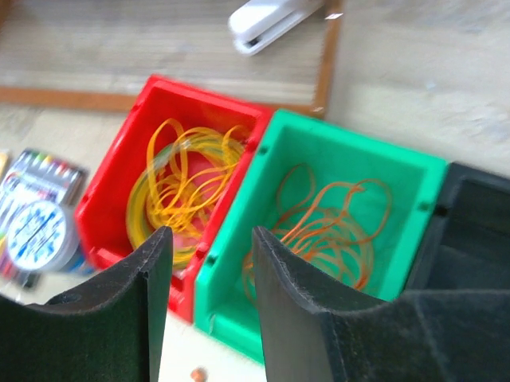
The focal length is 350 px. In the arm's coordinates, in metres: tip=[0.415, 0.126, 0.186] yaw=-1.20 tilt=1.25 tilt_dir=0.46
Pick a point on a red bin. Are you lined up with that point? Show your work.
Red bin: at (170, 99)
Where the gripper would land if it went straight down: (269, 276)
Gap right in the picture ≈ -0.069 m
Gap up in the picture ≈ 0.150 m
Picture right, in the arm's axes = (cos(yaw), sin(yaw)) = (cos(-1.20), sin(-1.20)) = (0.362, -0.932)
Picture up, in the arm's axes = (-sin(yaw), cos(yaw)) = (0.932, 0.362)
Move = gap right × picture right + gap up × picture up = -0.069 × (0.362, -0.932) + 0.150 × (0.932, 0.362) = (0.115, 0.119) m
Goal = tip + move = (0.415, 0.126) + (0.115, 0.119) = (0.530, 0.245) m
Length of the move = √(0.115² + 0.119²) = 0.165 m
Lined up (within 0.02 m)? 0.165 ≥ 0.02, so no
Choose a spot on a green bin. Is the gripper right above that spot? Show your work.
Green bin: at (348, 157)
Where the gripper would land if it went straight down: (269, 276)
Gap right in the picture ≈ 0.073 m
Gap up in the picture ≈ 0.078 m
Picture right, in the arm's axes = (cos(yaw), sin(yaw)) = (cos(-1.20), sin(-1.20)) = (0.362, -0.932)
Picture up, in the arm's axes = (-sin(yaw), cos(yaw)) = (0.932, 0.362)
Move = gap right × picture right + gap up × picture up = 0.073 × (0.362, -0.932) + 0.078 × (0.932, 0.362) = (0.099, -0.040) m
Goal = tip + move = (0.415, 0.126) + (0.099, -0.040) = (0.514, 0.086) m
Length of the move = √(0.099² + (-0.040)²) = 0.107 m
Lined up (within 0.02 m)? 0.107 ≥ 0.02, so no
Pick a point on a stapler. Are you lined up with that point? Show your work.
Stapler: at (266, 17)
Where the gripper would land if it went straight down: (269, 276)
Gap right in the picture ≈ 0.021 m
Gap up in the picture ≈ 0.227 m
Picture right, in the arm's axes = (cos(yaw), sin(yaw)) = (cos(-1.20), sin(-1.20)) = (0.362, -0.932)
Picture up, in the arm's axes = (-sin(yaw), cos(yaw)) = (0.932, 0.362)
Move = gap right × picture right + gap up × picture up = 0.021 × (0.362, -0.932) + 0.227 × (0.932, 0.362) = (0.219, 0.063) m
Goal = tip + move = (0.415, 0.126) + (0.219, 0.063) = (0.634, 0.189) m
Length of the move = √(0.219² + 0.063²) = 0.228 m
Lined up (within 0.02 m)? 0.228 ≥ 0.02, so no
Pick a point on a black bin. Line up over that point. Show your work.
Black bin: at (482, 251)
Where the gripper would land if it went straight down: (269, 276)
Gap right in the picture ≈ 0.167 m
Gap up in the picture ≈ 0.012 m
Picture right, in the arm's axes = (cos(yaw), sin(yaw)) = (cos(-1.20), sin(-1.20)) = (0.362, -0.932)
Picture up, in the arm's axes = (-sin(yaw), cos(yaw)) = (0.932, 0.362)
Move = gap right × picture right + gap up × picture up = 0.167 × (0.362, -0.932) + 0.012 × (0.932, 0.362) = (0.072, -0.151) m
Goal = tip + move = (0.415, 0.126) + (0.072, -0.151) = (0.487, -0.025) m
Length of the move = √(0.072² + (-0.151)²) = 0.167 m
Lined up before the move (within 0.02 m)? 0.167 ≥ 0.02, so no
